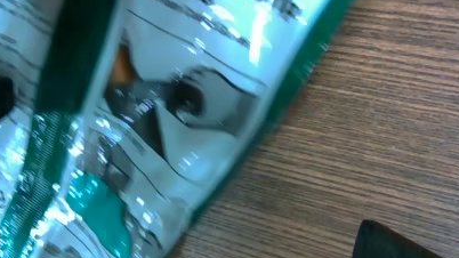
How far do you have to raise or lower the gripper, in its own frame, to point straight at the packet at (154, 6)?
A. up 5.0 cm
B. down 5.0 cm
A
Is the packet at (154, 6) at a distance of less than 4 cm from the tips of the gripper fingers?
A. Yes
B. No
B
